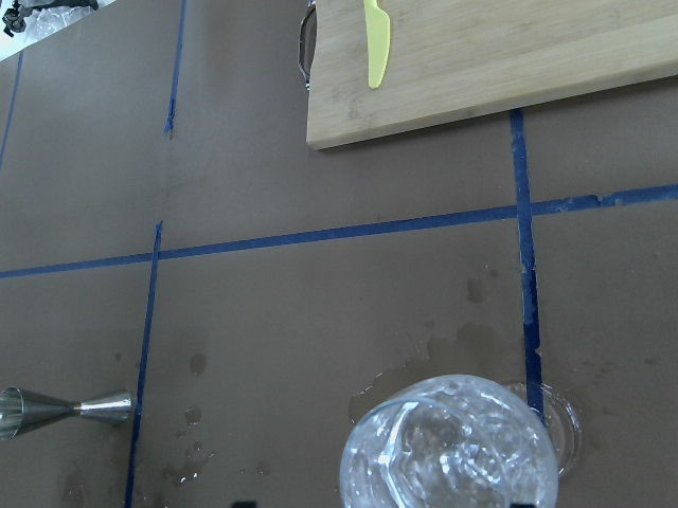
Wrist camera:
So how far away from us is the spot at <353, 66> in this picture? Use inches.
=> 18 inches.
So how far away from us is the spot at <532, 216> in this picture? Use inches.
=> 14 inches.
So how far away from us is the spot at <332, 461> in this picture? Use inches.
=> 16 inches.
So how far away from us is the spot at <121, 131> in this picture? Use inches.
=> 25 inches.
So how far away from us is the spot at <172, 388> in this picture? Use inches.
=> 20 inches.
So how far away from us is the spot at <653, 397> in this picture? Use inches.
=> 12 inches.
